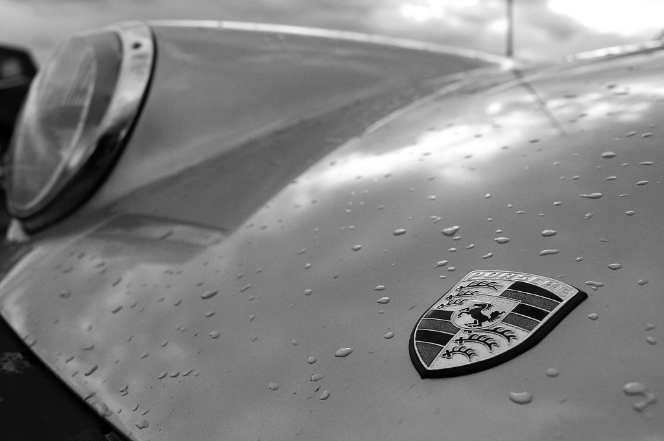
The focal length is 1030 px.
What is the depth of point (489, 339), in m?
0.586
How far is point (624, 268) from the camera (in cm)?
60.1
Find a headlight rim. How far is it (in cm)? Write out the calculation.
Position in the image: (102, 137)
Edge pixels: (35, 228), (151, 31)
Size in pixels = sqrt((151 - 35)^2 + (228 - 31)^2) = 229 px
Physical size ≈ 21.2 cm
Depth = focal length * physical size / size in pixels = 1030 * 21.2 / 229 = 95.4 cm
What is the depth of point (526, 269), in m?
0.621
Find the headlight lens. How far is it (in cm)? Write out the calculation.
Position in the image: (76, 120)
Edge pixels: (21, 218), (132, 23)
Size in pixels = sqrt((132 - 21)^2 + (218 - 23)^2) = 224 px
Physical size ≈ 21.3 cm
Depth = focal length * physical size / size in pixels = 1030 * 21.3 / 224 = 97.9 cm
